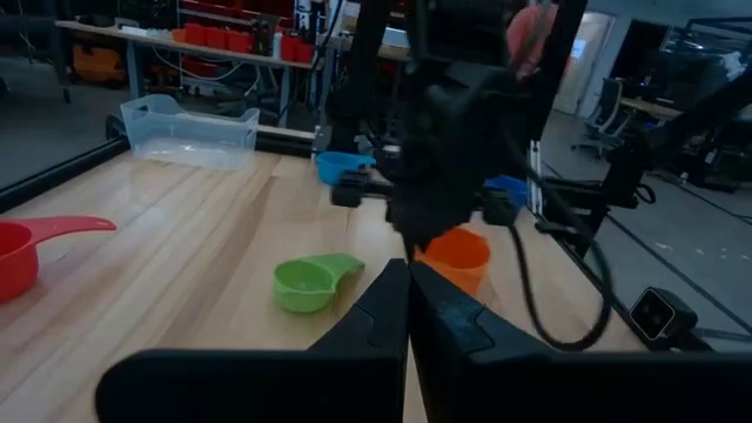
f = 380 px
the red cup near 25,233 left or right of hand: Left
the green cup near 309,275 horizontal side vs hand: Left
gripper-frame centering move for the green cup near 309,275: 8.1 centimetres to the left; 13.3 centimetres down
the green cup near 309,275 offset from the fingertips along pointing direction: 24.4 centimetres
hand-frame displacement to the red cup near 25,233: 32.7 centimetres to the left; 7.5 centimetres down; 21.3 centimetres forward
